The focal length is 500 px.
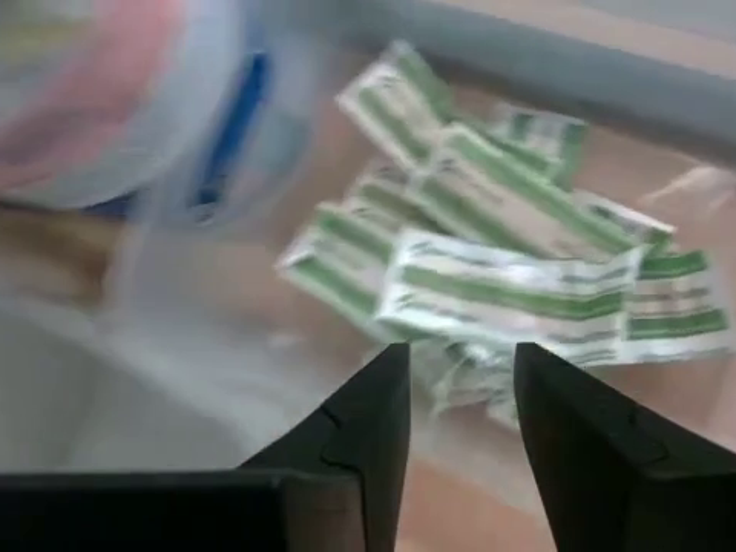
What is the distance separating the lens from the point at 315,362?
0.205 meters

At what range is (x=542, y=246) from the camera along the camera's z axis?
0.525ft

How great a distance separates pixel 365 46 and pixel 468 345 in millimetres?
124

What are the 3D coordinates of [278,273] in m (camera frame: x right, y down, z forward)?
(-0.036, -0.001, 0.210)

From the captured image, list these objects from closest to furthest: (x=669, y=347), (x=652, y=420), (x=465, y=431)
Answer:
(x=652, y=420) < (x=669, y=347) < (x=465, y=431)

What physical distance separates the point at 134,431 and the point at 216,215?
11.6cm

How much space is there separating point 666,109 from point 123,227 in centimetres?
23.5

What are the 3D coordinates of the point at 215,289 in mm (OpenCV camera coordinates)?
(-60, 5, 205)

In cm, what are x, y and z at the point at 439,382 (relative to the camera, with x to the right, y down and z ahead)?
(2.6, 3.8, 17.6)

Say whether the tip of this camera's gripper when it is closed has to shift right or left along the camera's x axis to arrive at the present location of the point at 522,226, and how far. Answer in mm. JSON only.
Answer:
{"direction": "right", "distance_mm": 30}

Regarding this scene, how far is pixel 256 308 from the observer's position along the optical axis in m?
0.210

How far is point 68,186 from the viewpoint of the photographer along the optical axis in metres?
0.147

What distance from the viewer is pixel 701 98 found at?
153 millimetres

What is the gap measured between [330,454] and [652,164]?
0.161 metres

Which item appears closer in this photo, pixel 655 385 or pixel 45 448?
pixel 655 385

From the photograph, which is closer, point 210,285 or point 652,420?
point 652,420

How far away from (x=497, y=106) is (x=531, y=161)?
0.030 m

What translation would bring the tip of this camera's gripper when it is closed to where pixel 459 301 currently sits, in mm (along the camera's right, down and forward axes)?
(7, -10, 53)

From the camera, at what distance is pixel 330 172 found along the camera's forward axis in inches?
8.13

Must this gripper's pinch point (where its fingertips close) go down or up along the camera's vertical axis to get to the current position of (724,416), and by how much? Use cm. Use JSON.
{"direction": "down", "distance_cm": 3.0}

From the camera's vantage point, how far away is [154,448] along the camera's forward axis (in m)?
0.223

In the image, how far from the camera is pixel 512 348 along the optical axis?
154 mm

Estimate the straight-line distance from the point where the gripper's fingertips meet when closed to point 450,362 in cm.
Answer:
6.6

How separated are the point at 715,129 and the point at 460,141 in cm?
8.7

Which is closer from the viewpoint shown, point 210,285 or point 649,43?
point 649,43

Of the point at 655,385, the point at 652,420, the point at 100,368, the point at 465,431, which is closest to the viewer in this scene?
the point at 652,420

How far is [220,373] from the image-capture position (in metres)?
0.216
